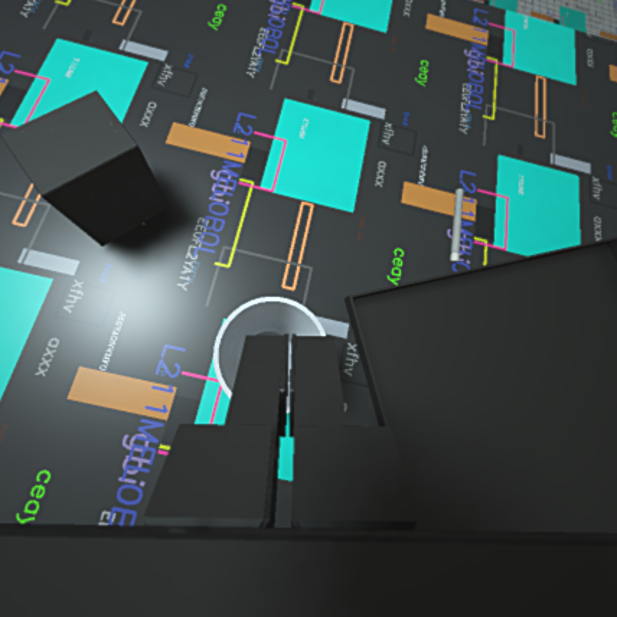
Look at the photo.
Input: Is the box near 88,167 nearer to the camera than the pen near 457,224, or the other way round?
Output: The nearer one is the box.
Input: Could you estimate how far the tray near 536,397 is from the camera?
Output: Depth: 13.9 inches.
Input: Estimate how far from the lens pixel 95,453 is.
Output: It's about 11.6 inches away.
Input: Work out whether pixel 118,201 or pixel 302,111 is the more distant one.
Output: Farther: pixel 302,111
Input: Order pixel 3,356 and pixel 586,349 by distance to the camera: which is closest?
Output: Pretty sure it's pixel 3,356.
Input: Work out how far the box near 88,167 is from the tray near 536,397.
Output: Looks like 16.9 inches.
